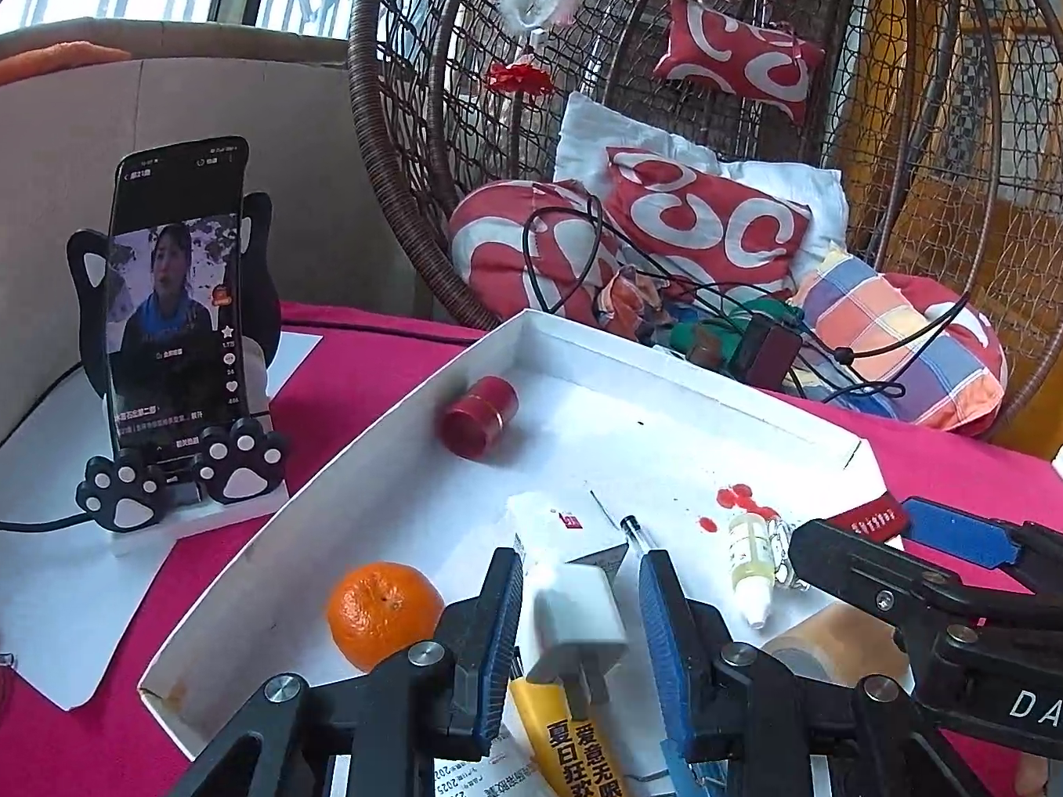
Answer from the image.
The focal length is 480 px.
Is it false that the stand @ (242, 462) sits right of the photo's centre? Answer: yes
Rejecting the object shown higher in the frame, which of the red cap @ (479, 427) or the yellow lighter would be chosen? Answer: the yellow lighter
